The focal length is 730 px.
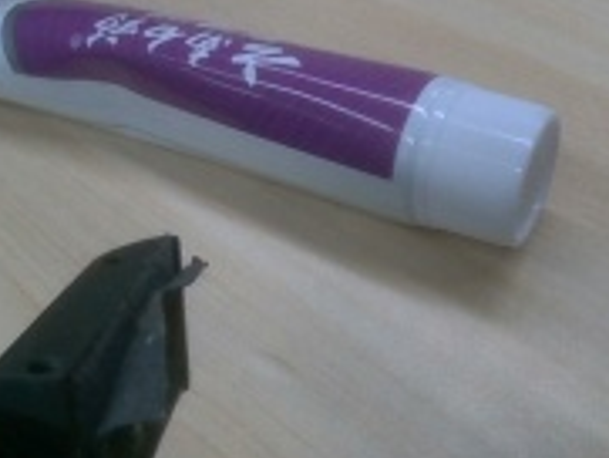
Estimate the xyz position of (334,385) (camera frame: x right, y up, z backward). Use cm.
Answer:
(0.6, -3.1, -14.3)

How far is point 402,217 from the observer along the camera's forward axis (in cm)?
14.1

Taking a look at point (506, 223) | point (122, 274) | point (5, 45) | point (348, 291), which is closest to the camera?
point (122, 274)

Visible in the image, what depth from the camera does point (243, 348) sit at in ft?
0.497

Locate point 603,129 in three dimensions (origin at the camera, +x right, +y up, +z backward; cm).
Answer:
(6.9, 2.3, -16.4)

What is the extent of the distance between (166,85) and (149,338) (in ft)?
0.277

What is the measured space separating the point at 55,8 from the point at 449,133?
0.103 meters

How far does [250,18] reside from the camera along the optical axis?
0.207 meters

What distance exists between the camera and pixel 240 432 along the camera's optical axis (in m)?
0.142

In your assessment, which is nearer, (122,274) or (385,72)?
(122,274)

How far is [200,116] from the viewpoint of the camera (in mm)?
155

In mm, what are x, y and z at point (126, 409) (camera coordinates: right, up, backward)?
(-18, -19, -77)

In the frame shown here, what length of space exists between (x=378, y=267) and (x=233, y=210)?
3.8 centimetres

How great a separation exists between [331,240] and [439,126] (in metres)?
0.042

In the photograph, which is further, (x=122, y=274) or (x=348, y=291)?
(x=348, y=291)

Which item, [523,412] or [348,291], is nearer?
[523,412]

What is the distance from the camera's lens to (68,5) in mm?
175

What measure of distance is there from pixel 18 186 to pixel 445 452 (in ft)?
0.405

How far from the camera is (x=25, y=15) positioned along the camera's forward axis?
179mm

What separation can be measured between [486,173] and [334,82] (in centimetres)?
3.4

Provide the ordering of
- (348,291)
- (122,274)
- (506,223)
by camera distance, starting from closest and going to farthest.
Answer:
1. (122,274)
2. (506,223)
3. (348,291)

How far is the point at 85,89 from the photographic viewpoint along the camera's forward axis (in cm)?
17.3

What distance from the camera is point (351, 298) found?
0.502 ft
